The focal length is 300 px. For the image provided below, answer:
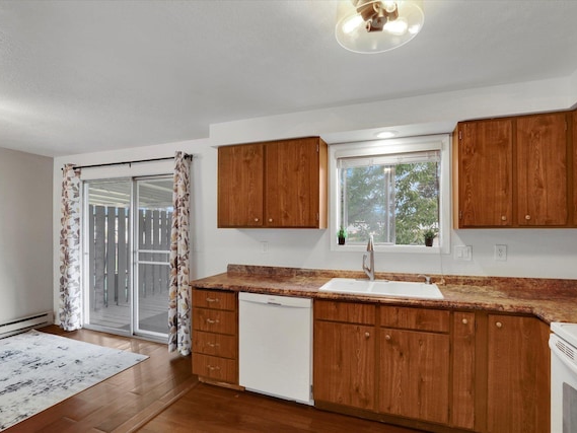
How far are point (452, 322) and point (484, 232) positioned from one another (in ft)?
2.98

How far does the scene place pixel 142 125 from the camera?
298 cm

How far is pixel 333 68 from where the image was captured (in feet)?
6.36

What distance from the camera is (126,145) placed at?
12.3 ft

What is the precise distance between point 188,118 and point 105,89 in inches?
29.0

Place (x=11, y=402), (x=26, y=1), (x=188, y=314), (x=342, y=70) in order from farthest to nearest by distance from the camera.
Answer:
(x=188, y=314)
(x=11, y=402)
(x=342, y=70)
(x=26, y=1)

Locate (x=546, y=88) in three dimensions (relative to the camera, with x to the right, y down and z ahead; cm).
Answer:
(178, -88, 211)

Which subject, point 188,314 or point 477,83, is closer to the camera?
point 477,83

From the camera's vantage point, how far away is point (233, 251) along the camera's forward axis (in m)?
3.26

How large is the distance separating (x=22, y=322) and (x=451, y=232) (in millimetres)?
5283

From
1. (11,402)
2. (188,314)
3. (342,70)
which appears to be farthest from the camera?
(188,314)

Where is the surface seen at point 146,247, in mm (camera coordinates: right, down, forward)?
(-1892, 417, 3887)

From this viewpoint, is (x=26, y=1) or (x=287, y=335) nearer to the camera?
(x=26, y=1)

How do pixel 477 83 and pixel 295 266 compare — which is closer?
pixel 477 83

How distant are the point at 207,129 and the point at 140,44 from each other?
1.50 m

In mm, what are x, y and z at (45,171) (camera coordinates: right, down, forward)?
(-3554, -651, 4221)

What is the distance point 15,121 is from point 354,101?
321 cm

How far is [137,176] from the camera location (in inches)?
152

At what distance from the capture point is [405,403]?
2.08 m

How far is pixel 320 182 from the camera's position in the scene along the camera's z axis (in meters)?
2.67

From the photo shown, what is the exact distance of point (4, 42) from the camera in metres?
1.58

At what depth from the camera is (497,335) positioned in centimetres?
192

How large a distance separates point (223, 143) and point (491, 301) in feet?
8.29
